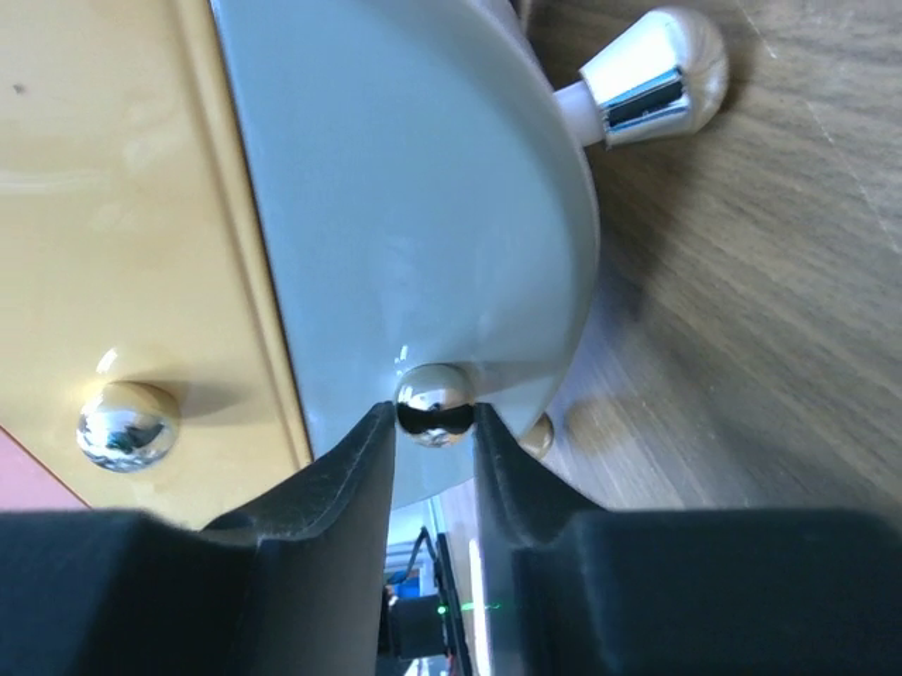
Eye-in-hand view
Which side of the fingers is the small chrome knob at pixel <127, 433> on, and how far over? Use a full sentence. Relative to the jaws, the side-to-side position of the small chrome knob at pixel <127, 433> is 2.8 in to the left.
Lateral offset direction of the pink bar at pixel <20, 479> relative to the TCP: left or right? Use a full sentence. To line up with the pink bar at pixel <20, 479>, the gripper must shift left.
